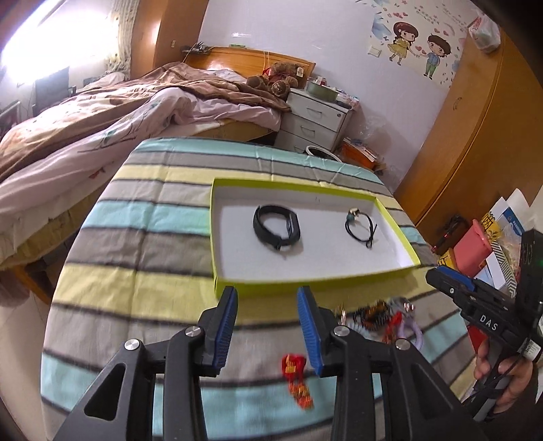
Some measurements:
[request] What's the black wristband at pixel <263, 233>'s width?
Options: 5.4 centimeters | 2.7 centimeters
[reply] 5.4 centimeters
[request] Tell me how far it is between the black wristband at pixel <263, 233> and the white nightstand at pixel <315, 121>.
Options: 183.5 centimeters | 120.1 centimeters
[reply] 120.1 centimeters
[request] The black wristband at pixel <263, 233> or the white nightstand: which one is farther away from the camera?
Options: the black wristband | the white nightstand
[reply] the white nightstand
